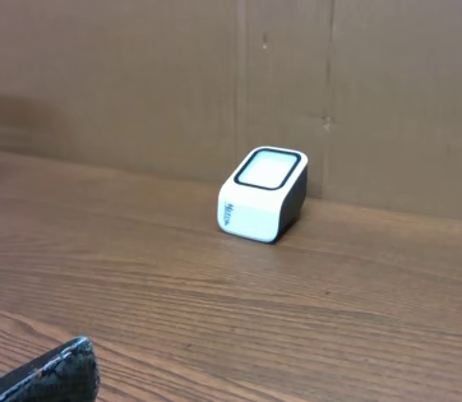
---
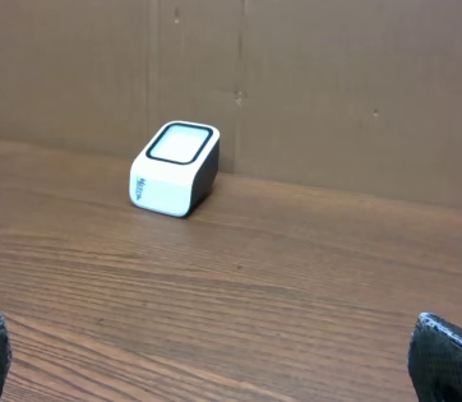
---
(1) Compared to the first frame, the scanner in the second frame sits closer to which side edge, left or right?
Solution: Left.
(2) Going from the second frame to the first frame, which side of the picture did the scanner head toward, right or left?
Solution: Right.
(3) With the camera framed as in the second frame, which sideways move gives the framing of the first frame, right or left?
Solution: Left.
